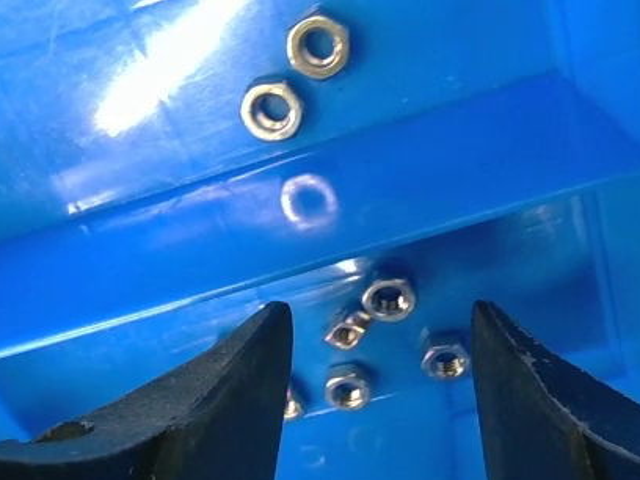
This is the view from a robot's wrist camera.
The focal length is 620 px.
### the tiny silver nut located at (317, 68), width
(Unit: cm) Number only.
1.3

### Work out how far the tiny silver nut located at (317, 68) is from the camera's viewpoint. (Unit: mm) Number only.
136

